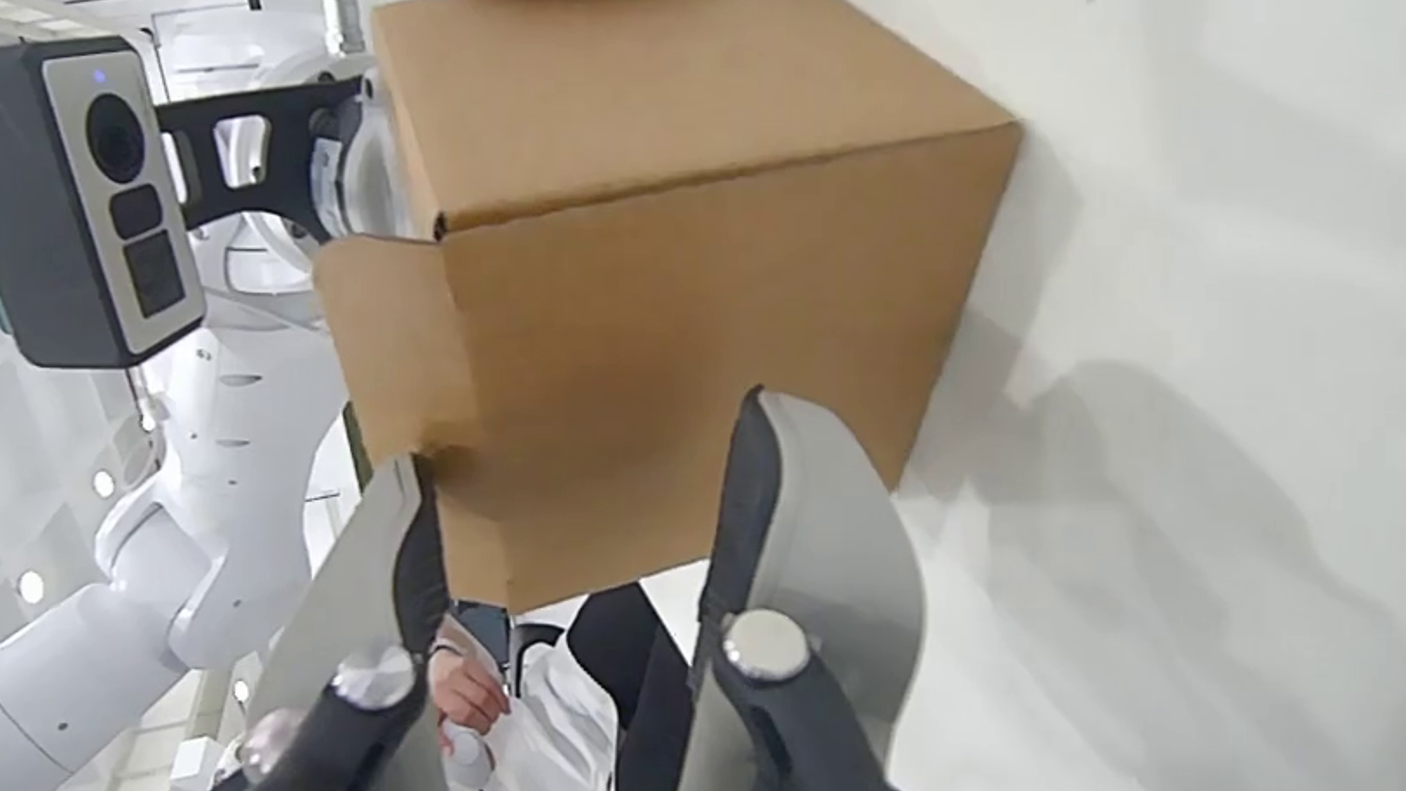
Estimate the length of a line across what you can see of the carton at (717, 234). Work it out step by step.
Real size ≈ 9.7 cm
Edge pixels: (334, 340), (1014, 153)
Apparent size = √((1014 − 334)² + (340 − 153)²) = 705 px
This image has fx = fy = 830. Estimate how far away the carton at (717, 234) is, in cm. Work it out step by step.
Depth = focal length × real size ÷ apparent size = 830 × 9.7 ÷ 705 = 11.4 cm
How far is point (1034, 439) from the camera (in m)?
0.121
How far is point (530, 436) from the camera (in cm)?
12.5
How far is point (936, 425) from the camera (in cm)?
14.6
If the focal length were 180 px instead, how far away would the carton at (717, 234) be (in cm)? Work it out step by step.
Depth = focal length × real size ÷ apparent size = 180 × 9.7 ÷ 705 = 2.5 cm
